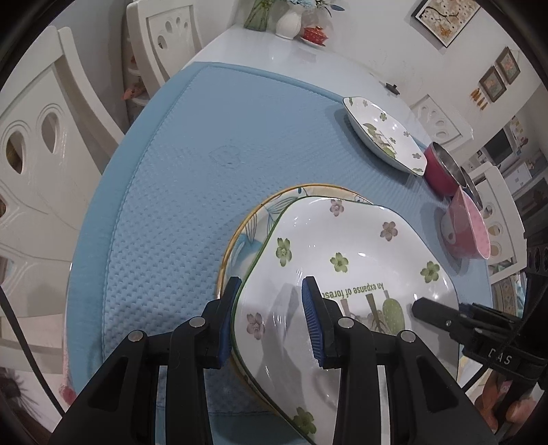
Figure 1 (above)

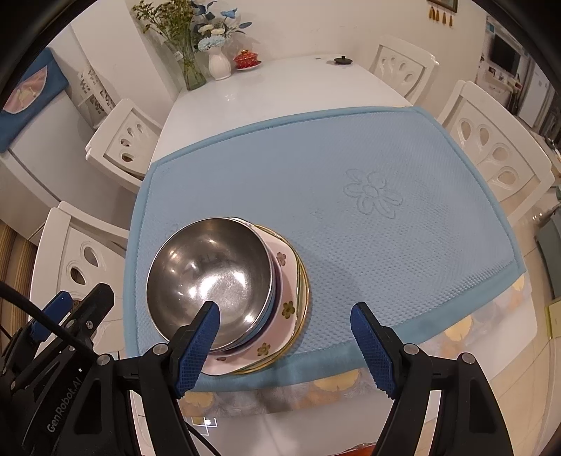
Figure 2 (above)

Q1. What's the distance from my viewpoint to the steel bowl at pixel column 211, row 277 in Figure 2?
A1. 18.5 centimetres

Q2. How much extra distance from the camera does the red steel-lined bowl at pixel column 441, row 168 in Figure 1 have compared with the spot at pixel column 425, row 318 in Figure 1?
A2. 15.2 centimetres

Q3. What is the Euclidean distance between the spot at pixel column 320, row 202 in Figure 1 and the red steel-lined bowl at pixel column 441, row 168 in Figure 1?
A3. 31.8 centimetres

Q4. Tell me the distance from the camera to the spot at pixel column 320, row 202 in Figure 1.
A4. 14.7 centimetres

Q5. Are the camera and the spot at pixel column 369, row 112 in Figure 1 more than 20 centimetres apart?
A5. yes

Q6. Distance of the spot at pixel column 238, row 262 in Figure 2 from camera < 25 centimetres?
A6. yes

